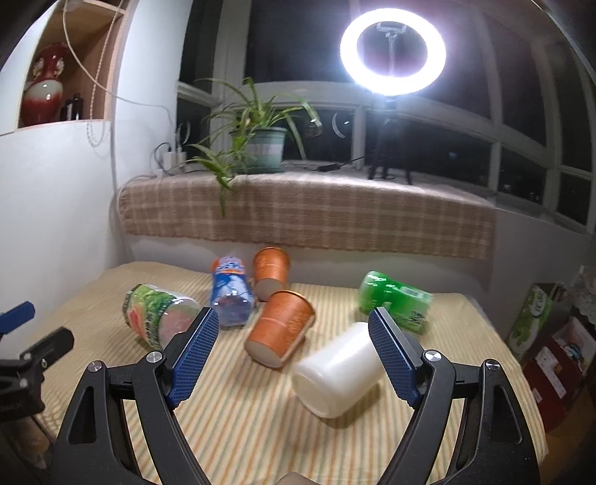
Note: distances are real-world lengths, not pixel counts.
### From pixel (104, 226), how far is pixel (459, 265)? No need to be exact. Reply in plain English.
Straight-line distance, pixel (104, 226) to pixel (459, 265): 89 centimetres.

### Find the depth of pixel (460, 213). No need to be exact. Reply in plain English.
Measured from the camera, pixel (460, 213) is 38 centimetres away.

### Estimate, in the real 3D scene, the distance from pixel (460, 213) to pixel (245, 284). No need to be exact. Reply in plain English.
Taking depth into account, pixel (460, 213) and pixel (245, 284) are 44 centimetres apart.

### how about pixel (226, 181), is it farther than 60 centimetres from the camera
no

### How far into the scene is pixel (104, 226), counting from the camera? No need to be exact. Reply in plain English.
The camera sees pixel (104, 226) at a depth of 46 centimetres.

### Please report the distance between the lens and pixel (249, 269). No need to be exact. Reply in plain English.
Pixel (249, 269) is at a depth of 49 centimetres.

